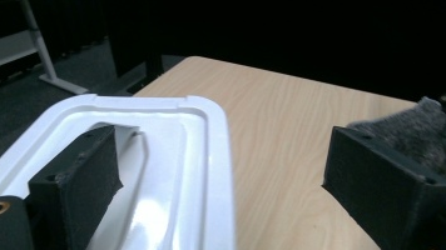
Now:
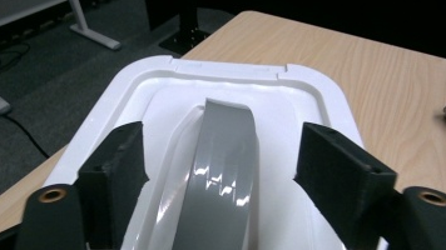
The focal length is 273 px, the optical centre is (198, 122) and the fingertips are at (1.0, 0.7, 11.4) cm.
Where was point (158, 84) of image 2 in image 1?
[82, 116]
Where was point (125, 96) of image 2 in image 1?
[50, 128]
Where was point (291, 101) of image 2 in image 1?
[185, 124]
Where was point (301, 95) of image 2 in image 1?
[195, 119]
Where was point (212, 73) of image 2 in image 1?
[126, 105]
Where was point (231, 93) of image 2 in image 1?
[139, 120]
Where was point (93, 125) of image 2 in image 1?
[11, 156]
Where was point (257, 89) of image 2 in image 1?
[161, 116]
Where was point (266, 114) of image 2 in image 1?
[162, 136]
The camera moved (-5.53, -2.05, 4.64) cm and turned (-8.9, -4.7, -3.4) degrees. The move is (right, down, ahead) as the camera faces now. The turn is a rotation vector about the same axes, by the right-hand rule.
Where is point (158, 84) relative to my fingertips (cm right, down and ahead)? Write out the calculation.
Same point in image 1: (82, 116)
Lens distortion: small
Without the rotation = (82, 116) rotated by (8.9, 4.7, 3.4) degrees = (108, 68)
Parallax in x = 108 - 158 = -50 px
Pixels from centre = 108 - 198 = -90 px
Depth = (focal length * move right - pixels from centre * move ahead) / parallax = (273 * (-5.53) - (-90) * 4.64) / (-50) = (-1509.69 - (-417.6)) / (-50) = -1092.09 / (-50) = 21.8 cm
Right of the camera = (x - centre x) * depth / focal length = (158 - 198) * 21.8 / 273 = -3.2 cm
Down from the camera = (y - centre y) * depth / focal length = (84 - 122) * 21.8 / 273 = -3.0 cm
From the fingertips = (right, down, depth) - fingertips = (-3.2, -3.0, 21.8) - (1.0, 0.7, 11.4) = (-4.2, -3.7, 10.4) cm
Between the fingers? no
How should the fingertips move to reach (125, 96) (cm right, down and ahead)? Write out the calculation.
Same point in image 1: (50, 128)
Lens distortion: small
Without the rotation = (50, 128) rotated by (8.9, 4.7, 3.4) degrees = (78, 78)
Parallax in x = 78 - 125 = -47 px
Pixels from centre = 78 - 198 = -120 px
Depth = (focal length * move right - pixels from centre * move ahead) / parallax = (273 * (-5.53) - (-120) * 4.64) / (-47) = (-1509.69 - (-556.8)) / (-47) = -952.89 / (-47) = 20.3 cm
Right of the camera = (x - centre x) * depth / focal length = (125 - 198) * 20.3 / 273 = -5.4 cm
Down from the camera = (y - centre y) * depth / focal length = (96 - 122) * 20.3 / 273 = -1.9 cm
From the fingertips = (right, down, depth) - fingertips = (-5.4, -1.9, 20.3) - (1.0, 0.7, 11.4) = (-6.4, -2.6, 8.9) cm
Between the fingers? no
